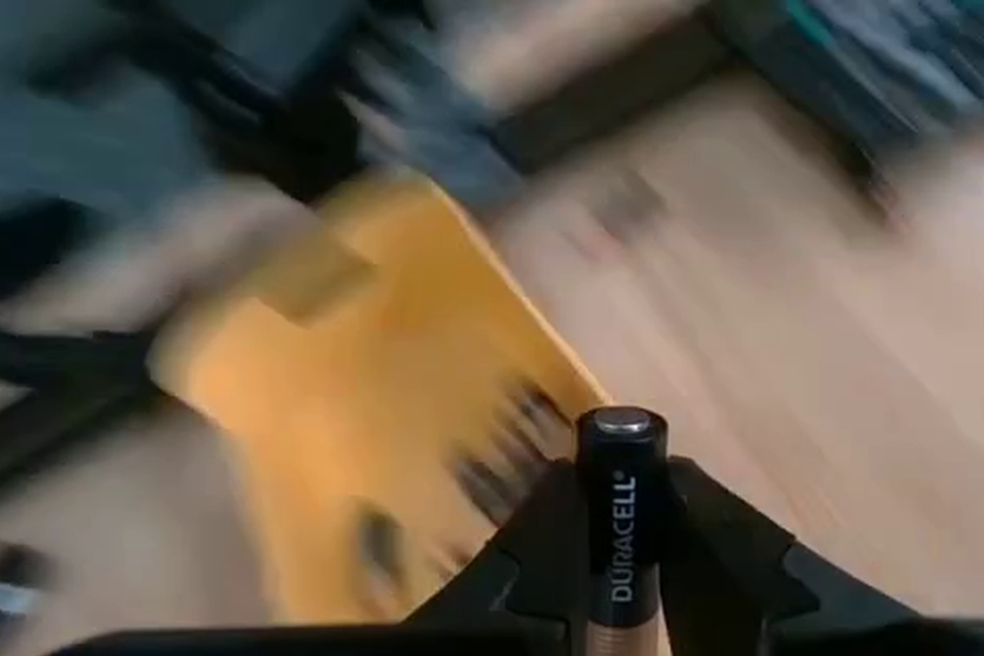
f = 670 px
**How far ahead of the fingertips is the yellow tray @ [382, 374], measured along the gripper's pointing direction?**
The yellow tray @ [382, 374]: 20.1 centimetres.

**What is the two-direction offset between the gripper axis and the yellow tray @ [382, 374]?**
The gripper should go 9.9 centimetres to the left and 5.7 centimetres down.

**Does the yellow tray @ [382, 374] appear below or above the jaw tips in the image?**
In the image, the yellow tray @ [382, 374] is above the jaw tips.

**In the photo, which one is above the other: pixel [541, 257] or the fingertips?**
In the photo, pixel [541, 257] is above the fingertips.

